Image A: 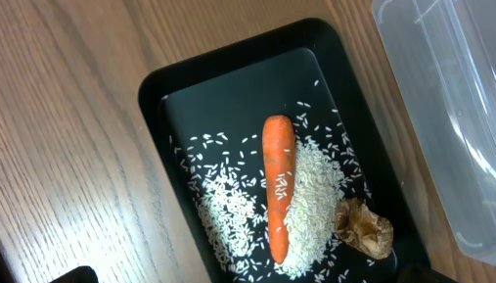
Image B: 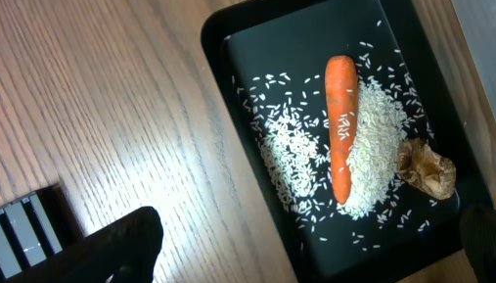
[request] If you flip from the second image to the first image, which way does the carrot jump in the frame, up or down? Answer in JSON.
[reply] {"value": "down"}
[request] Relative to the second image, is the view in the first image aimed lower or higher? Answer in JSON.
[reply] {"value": "higher"}
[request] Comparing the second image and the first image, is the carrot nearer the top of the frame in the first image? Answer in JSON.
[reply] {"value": "no"}
